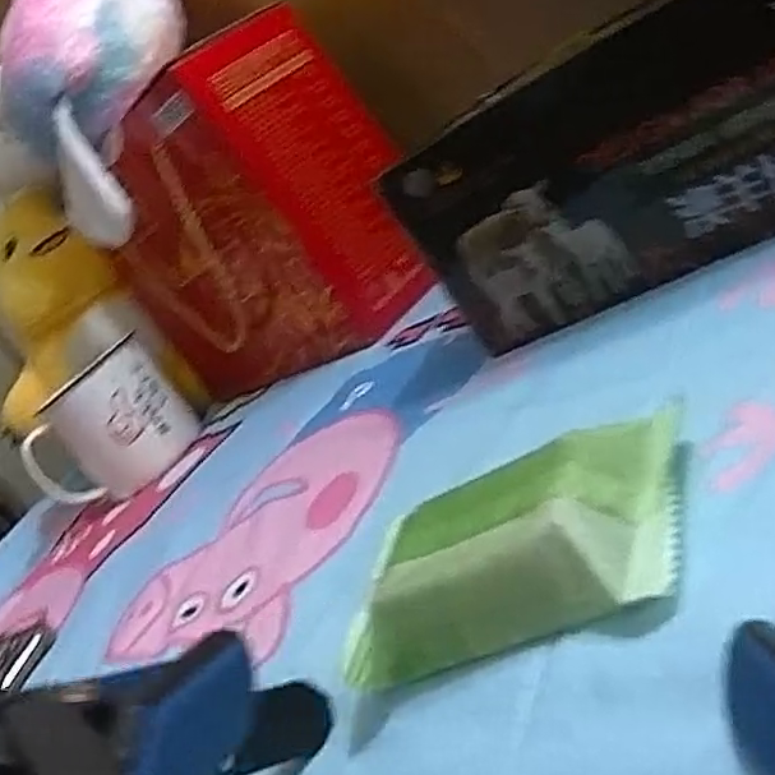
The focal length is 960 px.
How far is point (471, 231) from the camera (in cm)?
33.7
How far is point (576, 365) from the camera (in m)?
0.31
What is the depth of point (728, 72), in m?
0.27
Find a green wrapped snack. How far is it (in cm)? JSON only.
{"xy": [527, 559], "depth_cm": 19.4}
